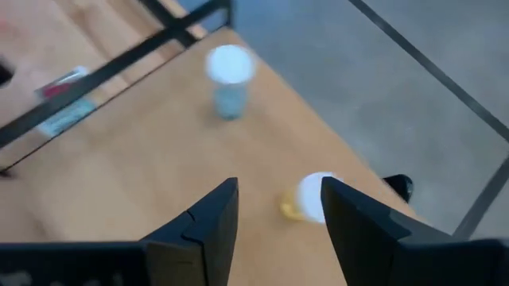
- hand move to the white cap at pixel 231,67: Left: 0.03 m; up: 0.04 m; forward: 0.06 m.
